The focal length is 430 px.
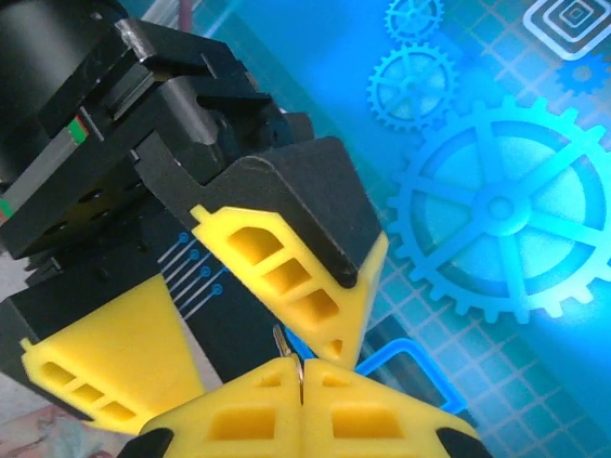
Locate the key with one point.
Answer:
(291,350)

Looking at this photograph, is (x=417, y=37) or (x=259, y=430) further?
(x=417, y=37)

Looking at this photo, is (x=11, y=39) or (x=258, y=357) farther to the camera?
(x=258, y=357)

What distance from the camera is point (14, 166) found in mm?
108

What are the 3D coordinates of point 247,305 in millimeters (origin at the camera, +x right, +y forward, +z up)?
(-92, 674, -122)

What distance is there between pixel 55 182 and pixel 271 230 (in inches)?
2.04

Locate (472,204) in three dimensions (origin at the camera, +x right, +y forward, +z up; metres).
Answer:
(0.222, 0.567, 0.033)

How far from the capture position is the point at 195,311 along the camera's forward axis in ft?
2.332

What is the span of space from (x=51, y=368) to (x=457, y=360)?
1.738 ft

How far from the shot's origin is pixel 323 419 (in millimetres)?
67

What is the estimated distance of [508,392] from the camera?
53.7 cm

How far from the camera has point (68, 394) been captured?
13.5 centimetres

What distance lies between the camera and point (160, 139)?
0.281 ft

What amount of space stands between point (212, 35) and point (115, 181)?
719 mm

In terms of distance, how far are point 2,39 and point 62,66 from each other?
16 mm

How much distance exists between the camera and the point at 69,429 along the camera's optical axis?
36.0 centimetres

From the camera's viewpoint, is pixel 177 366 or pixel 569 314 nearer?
pixel 177 366

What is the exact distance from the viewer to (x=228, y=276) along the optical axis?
0.691 meters
